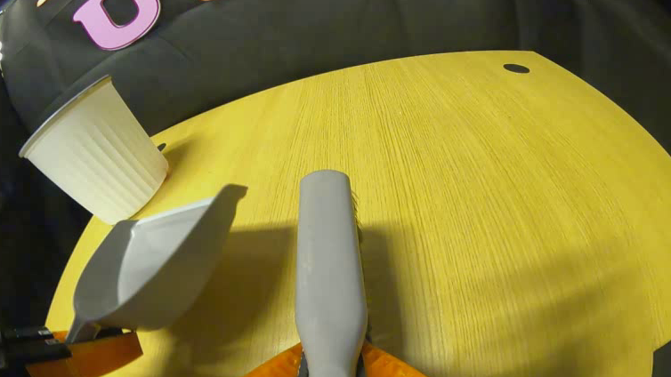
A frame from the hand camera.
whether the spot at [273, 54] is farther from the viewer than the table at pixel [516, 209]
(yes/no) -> yes
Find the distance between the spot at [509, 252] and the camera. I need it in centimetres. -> 18.0
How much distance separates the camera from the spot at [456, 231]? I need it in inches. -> 8.2
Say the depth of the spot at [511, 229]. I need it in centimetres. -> 19.4
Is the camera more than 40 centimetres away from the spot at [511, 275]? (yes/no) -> no
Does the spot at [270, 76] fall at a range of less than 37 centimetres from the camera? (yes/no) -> no
